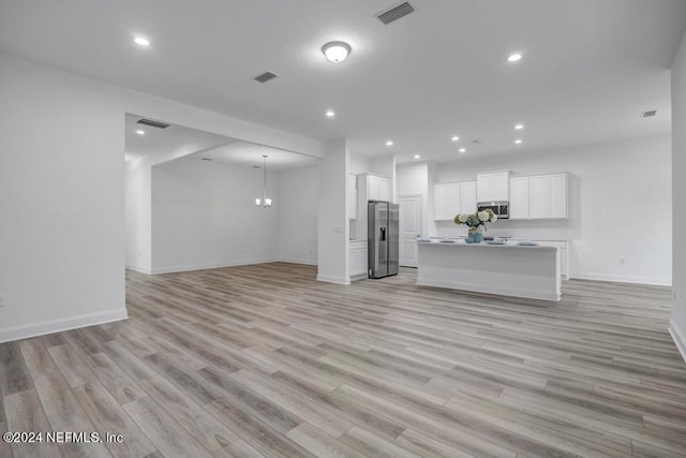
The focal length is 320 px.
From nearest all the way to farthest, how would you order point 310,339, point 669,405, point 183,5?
point 669,405, point 183,5, point 310,339

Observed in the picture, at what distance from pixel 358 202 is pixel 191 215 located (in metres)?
4.85

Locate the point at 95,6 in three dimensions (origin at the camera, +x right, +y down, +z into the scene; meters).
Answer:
(-2.14, -1.92, 2.75)

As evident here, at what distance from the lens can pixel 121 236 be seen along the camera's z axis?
4.28 meters

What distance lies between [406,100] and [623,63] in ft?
8.42

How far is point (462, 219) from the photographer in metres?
6.04

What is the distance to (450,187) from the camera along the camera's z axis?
9125mm

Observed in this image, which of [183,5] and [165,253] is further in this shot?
[165,253]

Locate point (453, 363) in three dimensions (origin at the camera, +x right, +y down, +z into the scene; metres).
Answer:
(1.00, 1.21, 2.87)

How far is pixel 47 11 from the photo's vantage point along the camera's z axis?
2811mm

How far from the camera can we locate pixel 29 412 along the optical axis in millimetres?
2117

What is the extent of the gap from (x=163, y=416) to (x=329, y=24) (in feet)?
11.3

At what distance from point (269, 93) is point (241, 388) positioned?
12.6ft

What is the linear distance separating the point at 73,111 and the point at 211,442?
14.0ft

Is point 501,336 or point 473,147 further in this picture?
point 473,147

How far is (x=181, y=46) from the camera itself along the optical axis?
132 inches

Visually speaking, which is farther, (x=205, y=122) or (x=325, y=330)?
(x=205, y=122)

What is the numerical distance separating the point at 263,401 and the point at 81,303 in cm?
319

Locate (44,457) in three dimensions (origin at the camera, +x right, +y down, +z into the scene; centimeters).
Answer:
(-162, 124, 172)

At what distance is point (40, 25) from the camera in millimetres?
3002

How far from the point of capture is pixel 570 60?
3.64 metres

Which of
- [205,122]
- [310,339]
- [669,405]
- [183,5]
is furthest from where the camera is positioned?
[205,122]

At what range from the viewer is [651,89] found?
444 cm
